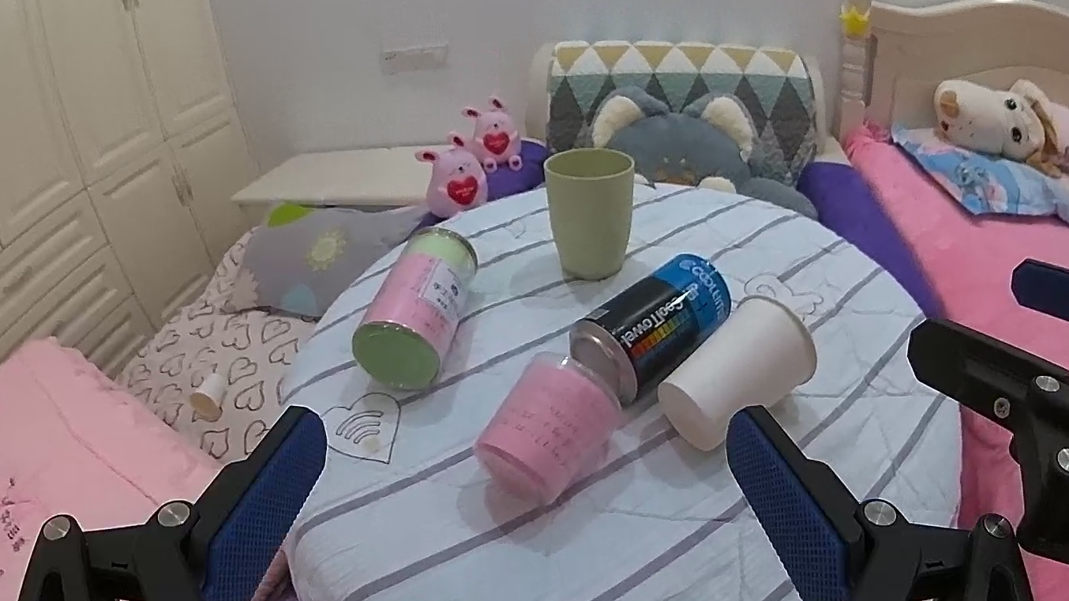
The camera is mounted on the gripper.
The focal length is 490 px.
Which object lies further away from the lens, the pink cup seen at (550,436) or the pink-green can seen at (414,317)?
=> I think the pink-green can.
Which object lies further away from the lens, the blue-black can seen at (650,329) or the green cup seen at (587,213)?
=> I think the green cup.
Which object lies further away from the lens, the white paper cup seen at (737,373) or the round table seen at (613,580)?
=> I think the white paper cup.
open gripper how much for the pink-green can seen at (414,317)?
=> 2.6 in, roughly.
